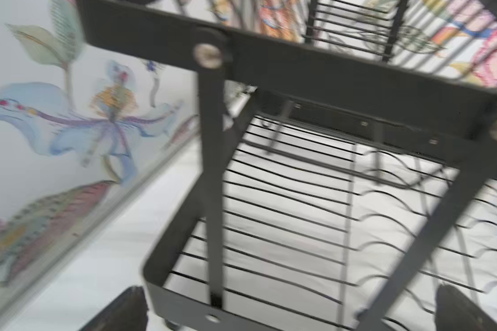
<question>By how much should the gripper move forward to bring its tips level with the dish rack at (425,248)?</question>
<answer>31mm</answer>
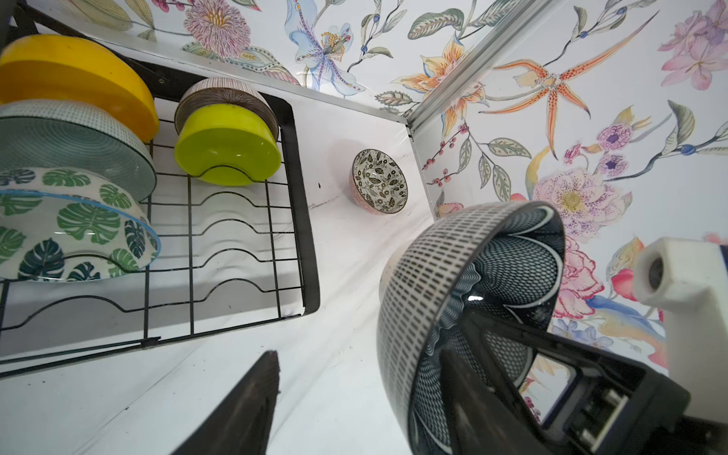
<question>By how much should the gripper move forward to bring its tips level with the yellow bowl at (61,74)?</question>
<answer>179mm</answer>
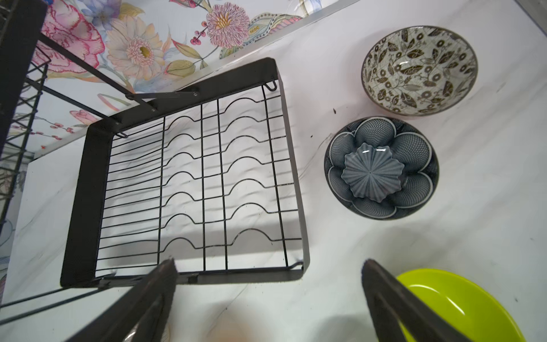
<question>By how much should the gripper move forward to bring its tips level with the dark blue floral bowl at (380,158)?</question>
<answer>169mm</answer>
